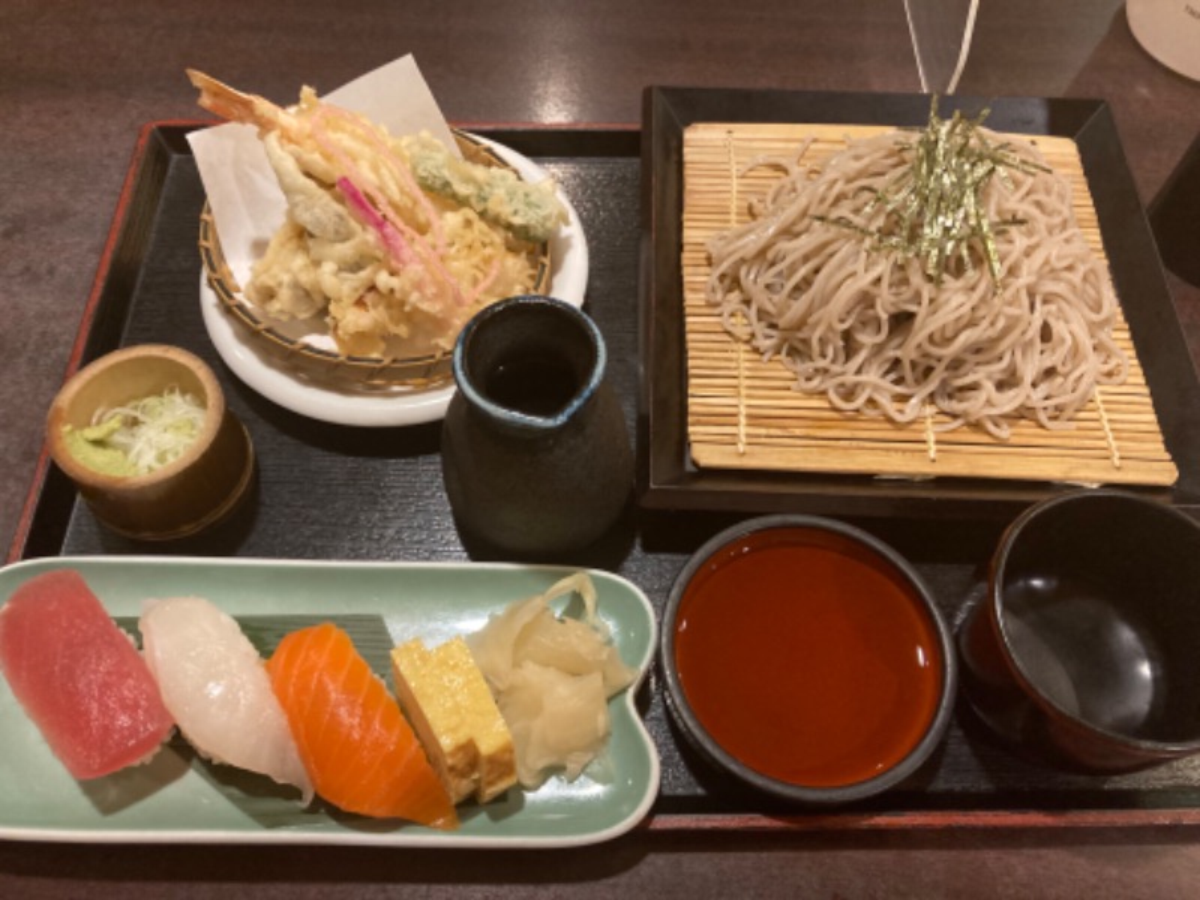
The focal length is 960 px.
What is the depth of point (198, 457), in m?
0.36
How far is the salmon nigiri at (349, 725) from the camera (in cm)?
30.4
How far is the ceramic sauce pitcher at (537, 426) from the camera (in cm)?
32.5
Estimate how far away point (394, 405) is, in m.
0.40
